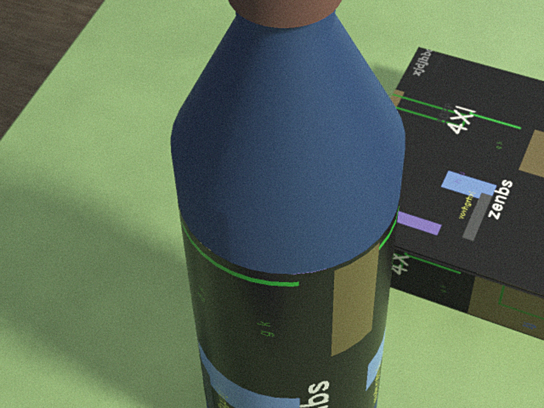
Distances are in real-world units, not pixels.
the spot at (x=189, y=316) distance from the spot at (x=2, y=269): 0.09 m
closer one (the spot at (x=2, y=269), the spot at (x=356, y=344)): The spot at (x=356, y=344)
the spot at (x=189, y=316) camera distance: 0.45 m
